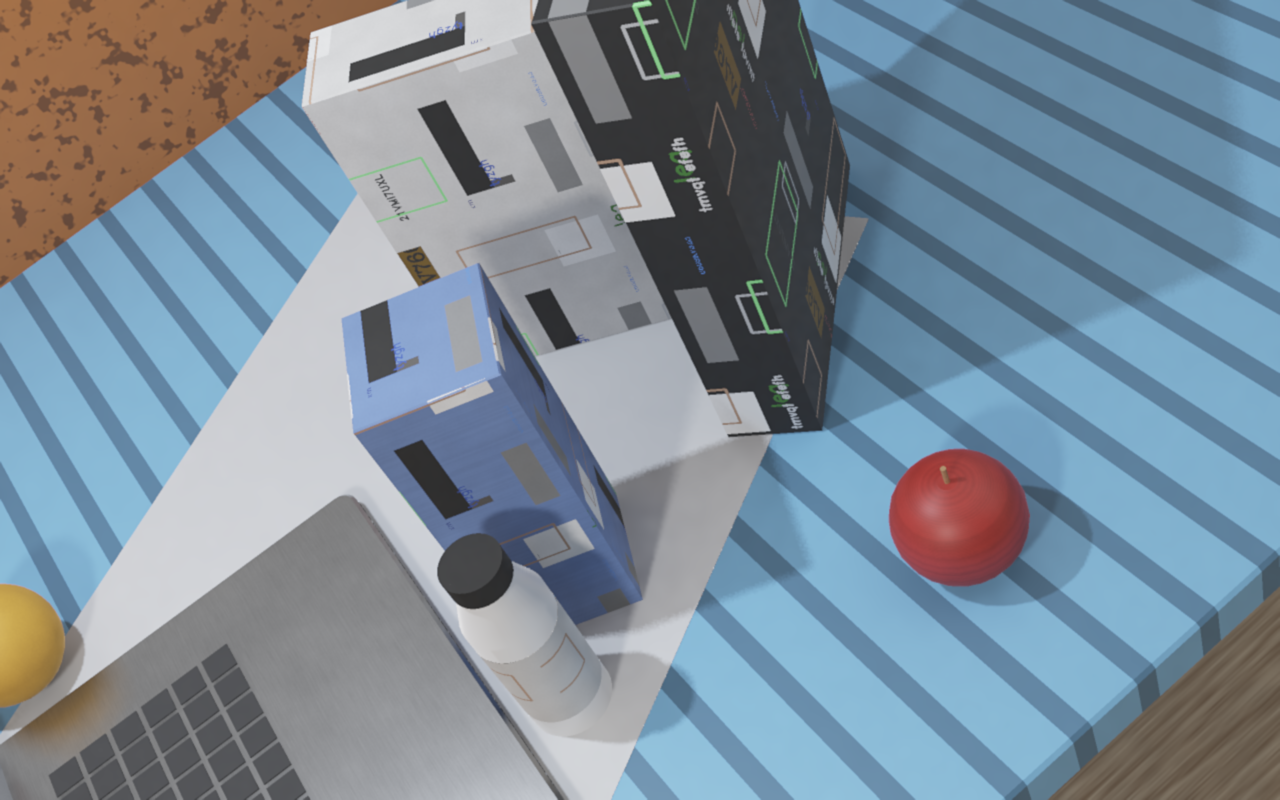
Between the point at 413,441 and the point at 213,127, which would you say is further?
the point at 213,127

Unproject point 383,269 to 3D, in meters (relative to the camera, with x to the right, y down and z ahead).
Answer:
(-0.163, -0.083, 0.994)

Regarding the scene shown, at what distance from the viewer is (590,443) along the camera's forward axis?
848 mm

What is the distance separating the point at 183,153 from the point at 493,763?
0.606 metres

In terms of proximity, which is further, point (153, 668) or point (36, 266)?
point (36, 266)

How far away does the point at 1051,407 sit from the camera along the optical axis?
0.765 meters

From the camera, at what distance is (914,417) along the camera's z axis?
0.788 meters

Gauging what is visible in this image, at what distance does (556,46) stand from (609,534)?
242 millimetres

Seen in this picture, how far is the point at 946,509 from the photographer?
2.239ft

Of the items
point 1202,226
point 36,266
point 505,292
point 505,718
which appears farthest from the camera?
point 36,266

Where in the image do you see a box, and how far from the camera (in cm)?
[479,163], 79.0 cm

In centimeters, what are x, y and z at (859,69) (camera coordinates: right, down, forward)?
(13.5, -20.3, 96.3)

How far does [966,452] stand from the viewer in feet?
2.304

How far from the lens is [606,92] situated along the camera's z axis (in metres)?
0.637

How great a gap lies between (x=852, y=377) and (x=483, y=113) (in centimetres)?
23.2

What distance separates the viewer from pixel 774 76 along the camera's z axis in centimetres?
76.4

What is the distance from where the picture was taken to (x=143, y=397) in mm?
995

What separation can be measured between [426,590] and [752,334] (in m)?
0.224
